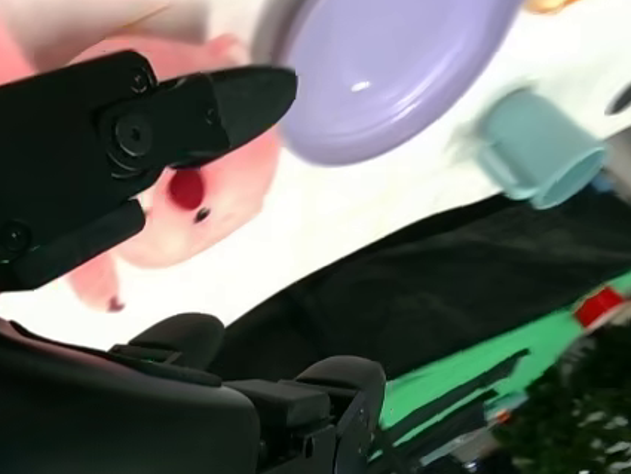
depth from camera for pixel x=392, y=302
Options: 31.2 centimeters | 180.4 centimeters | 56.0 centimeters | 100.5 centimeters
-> 100.5 centimeters
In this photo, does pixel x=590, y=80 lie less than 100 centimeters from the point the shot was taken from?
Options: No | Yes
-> Yes
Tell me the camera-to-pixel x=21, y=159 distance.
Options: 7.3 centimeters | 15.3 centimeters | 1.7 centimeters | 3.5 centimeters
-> 7.3 centimeters
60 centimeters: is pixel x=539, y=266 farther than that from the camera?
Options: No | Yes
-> Yes
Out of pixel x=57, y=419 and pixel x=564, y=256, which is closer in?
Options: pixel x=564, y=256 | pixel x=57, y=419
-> pixel x=57, y=419
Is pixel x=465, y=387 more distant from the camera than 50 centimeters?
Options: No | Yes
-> Yes
